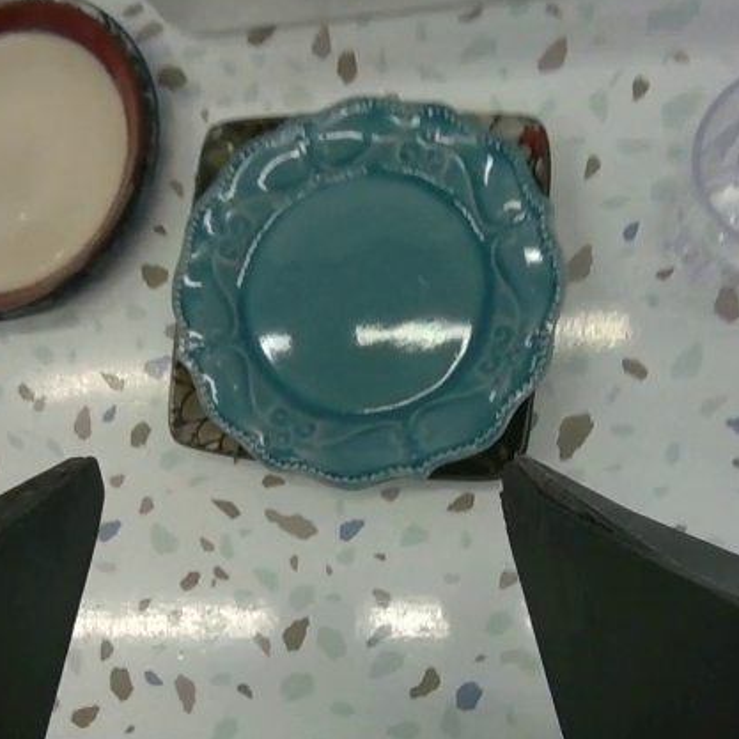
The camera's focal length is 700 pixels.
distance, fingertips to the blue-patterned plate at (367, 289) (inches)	9.4
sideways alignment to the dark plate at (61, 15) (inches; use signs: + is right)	-5.9
